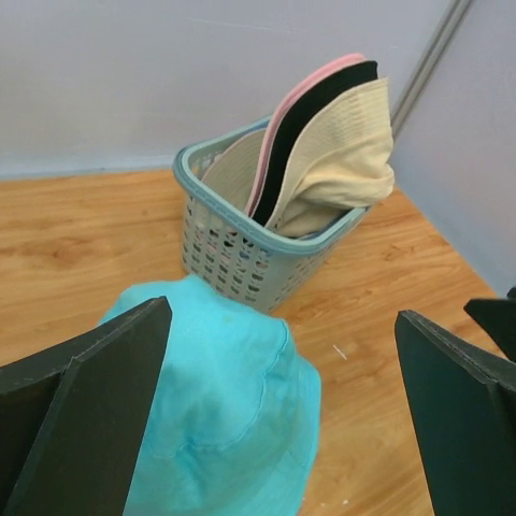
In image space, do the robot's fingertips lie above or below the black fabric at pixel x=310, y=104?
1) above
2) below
2
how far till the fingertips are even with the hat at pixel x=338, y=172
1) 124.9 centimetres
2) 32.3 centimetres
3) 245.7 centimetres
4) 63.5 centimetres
2
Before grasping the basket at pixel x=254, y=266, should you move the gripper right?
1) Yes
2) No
2
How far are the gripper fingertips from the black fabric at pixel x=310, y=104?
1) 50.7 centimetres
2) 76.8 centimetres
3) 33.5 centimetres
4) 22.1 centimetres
3
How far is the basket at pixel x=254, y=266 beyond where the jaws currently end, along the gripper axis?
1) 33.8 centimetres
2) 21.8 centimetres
2
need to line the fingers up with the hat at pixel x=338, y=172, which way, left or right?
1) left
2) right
2
